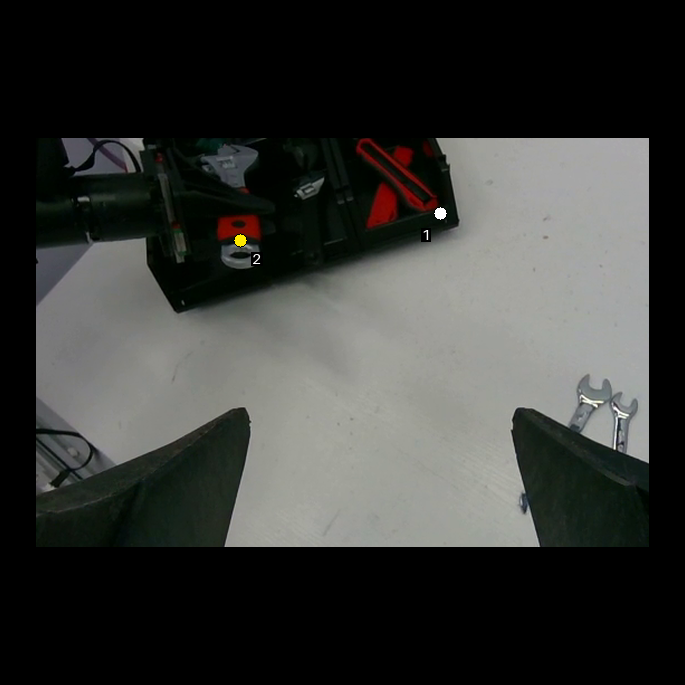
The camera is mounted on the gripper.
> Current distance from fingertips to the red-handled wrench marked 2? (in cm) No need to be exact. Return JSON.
{"estimate_cm": 27}
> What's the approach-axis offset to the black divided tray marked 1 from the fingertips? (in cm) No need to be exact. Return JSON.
{"estimate_cm": 37}
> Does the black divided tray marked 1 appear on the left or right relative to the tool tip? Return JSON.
{"estimate": "right"}
